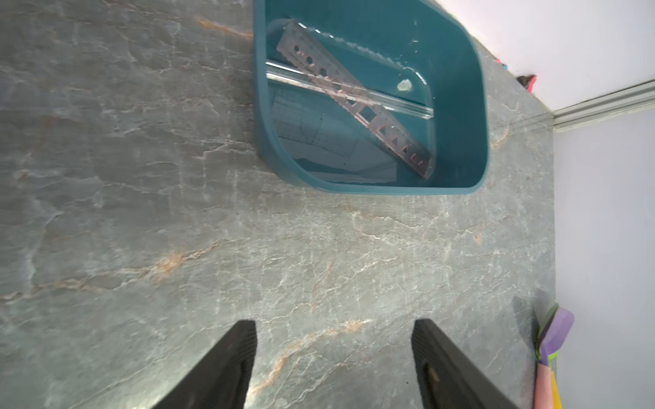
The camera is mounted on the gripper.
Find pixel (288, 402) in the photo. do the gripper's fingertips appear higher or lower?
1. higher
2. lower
1
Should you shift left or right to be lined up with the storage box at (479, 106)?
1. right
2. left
1
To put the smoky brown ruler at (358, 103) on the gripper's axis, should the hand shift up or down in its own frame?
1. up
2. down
1
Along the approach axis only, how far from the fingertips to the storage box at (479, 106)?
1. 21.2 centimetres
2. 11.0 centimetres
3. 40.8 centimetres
1
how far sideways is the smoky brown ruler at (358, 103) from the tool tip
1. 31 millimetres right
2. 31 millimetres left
1
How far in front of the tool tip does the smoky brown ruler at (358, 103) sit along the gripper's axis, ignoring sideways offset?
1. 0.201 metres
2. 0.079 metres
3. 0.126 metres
1
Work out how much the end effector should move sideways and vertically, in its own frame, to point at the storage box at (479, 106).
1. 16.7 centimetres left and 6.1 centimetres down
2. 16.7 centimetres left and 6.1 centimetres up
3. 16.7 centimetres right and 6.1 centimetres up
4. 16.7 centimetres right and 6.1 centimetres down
3
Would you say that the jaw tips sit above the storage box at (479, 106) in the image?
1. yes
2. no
2
